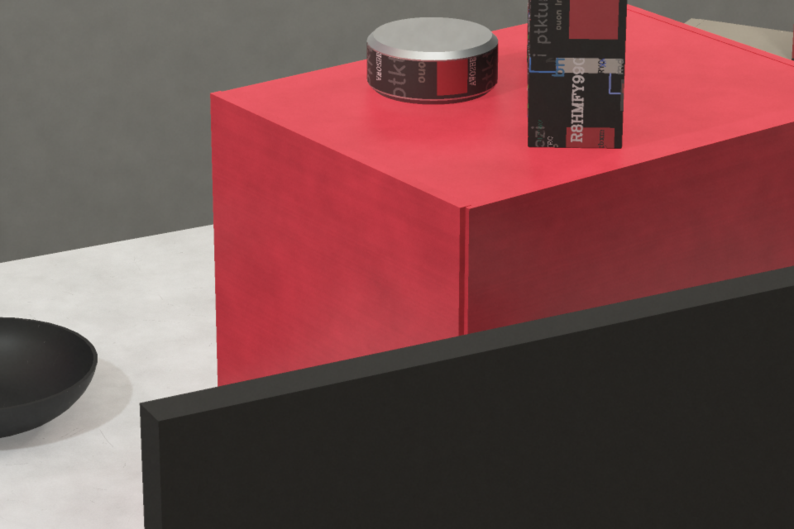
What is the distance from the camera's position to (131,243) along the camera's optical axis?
86.33 inches

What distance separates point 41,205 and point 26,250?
3.28 inches

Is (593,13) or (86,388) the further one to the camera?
(86,388)

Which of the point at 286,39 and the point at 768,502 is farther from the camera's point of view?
the point at 286,39

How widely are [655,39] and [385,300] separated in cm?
33.9

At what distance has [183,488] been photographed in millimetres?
1115

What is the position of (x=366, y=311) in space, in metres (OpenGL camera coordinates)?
(-0.018, -0.029, -1.641)

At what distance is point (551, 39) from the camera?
5.281ft

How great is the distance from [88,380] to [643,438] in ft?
2.321

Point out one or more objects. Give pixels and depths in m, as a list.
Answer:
- can [432, 60]: 1.697 m

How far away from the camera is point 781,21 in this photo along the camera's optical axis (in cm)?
479.0

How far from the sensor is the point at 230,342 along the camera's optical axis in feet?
5.847

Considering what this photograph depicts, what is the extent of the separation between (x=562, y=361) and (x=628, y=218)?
1.453 ft

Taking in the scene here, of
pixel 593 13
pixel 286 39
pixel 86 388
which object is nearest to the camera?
pixel 593 13

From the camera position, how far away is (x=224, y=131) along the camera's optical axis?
68.02 inches

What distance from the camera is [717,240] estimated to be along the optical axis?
5.490 ft

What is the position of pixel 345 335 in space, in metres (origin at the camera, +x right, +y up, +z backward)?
(-0.032, -0.044, -1.667)

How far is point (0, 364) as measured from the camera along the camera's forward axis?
193.4 cm
